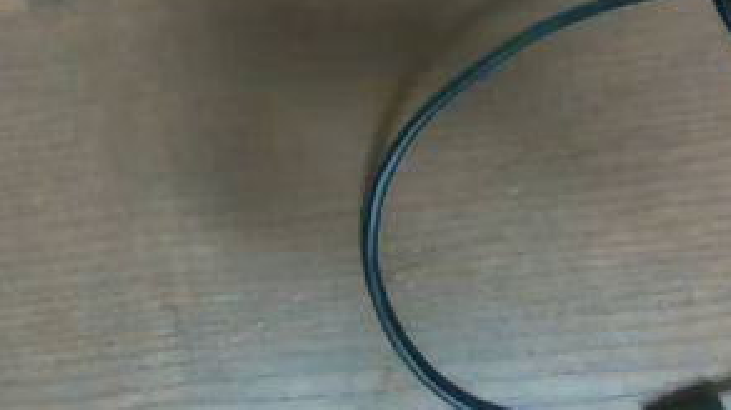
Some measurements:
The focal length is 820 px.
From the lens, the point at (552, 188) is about 25.7 cm away.
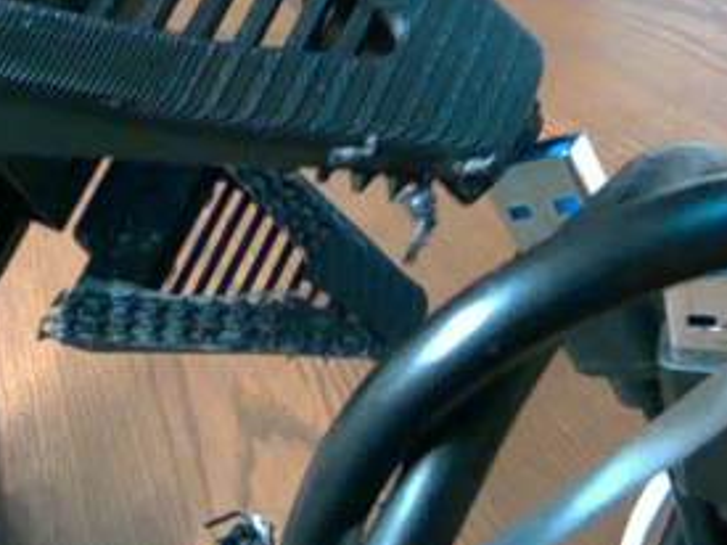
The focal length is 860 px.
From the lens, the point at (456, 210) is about 60.7 cm away.
